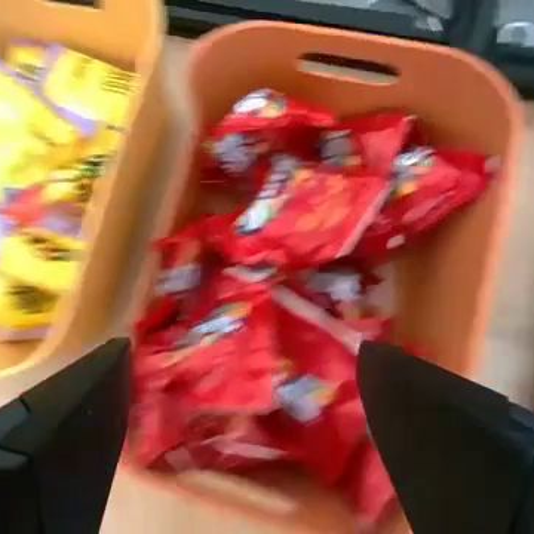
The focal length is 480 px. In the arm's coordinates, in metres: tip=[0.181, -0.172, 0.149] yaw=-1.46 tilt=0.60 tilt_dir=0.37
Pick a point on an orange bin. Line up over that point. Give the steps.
Orange bin: at (445, 86)
Spot straight below the gripper: (269, 360)
Gap right in the picture ≈ 0.080 m
Gap up in the picture ≈ 0.118 m
Picture right, in the arm's axes = (cos(yaw), sin(yaw)) = (cos(-1.46), sin(-1.46)) = (0.111, -0.994)
Picture up, in the arm's axes = (-sin(yaw), cos(yaw)) = (0.994, 0.111)
Move = gap right * picture right + gap up * picture up = 0.080 * (0.111, -0.994) + 0.118 * (0.994, 0.111) = (0.126, -0.066) m
Target = tip + move = (0.181, -0.172) + (0.126, -0.066) = (0.307, -0.238) m
Distance to move = sqrt(0.126^2 + (-0.066)^2) = 0.142 m
Already lined up (within 0.02 m)? 0.142 >= 0.02, so no
